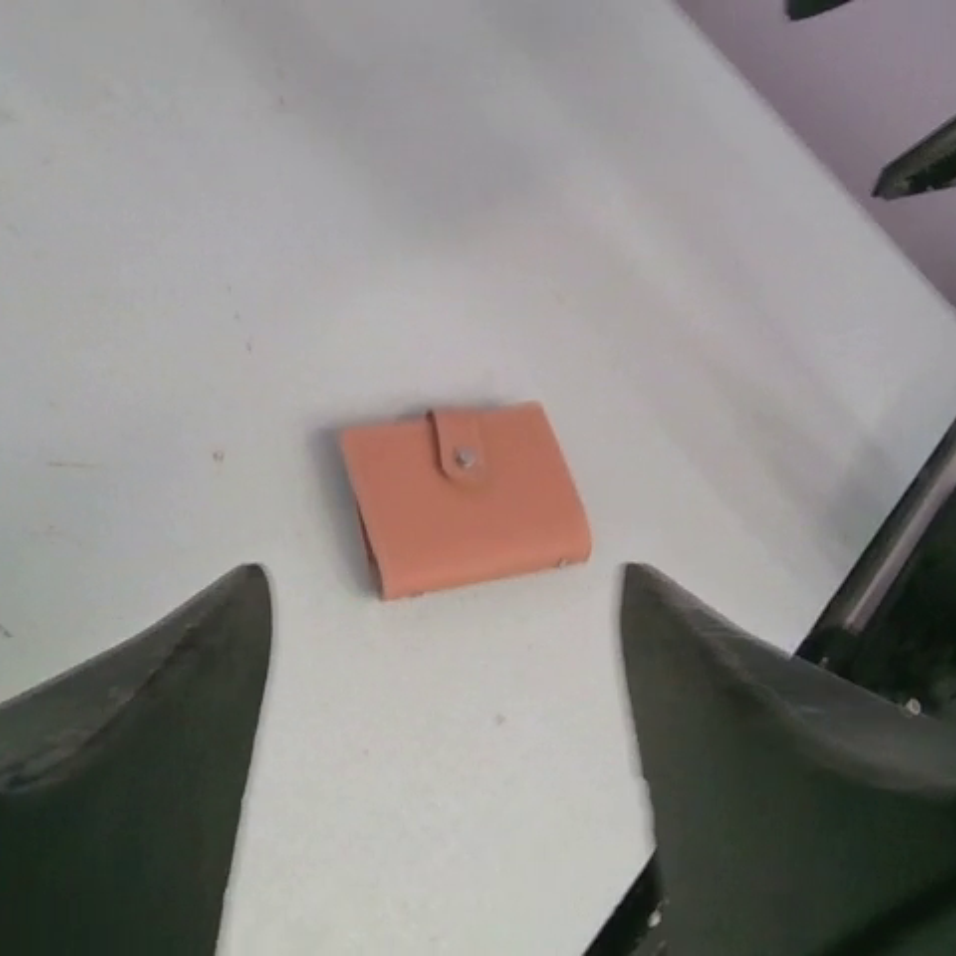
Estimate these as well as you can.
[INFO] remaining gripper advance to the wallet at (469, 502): 15.2 centimetres
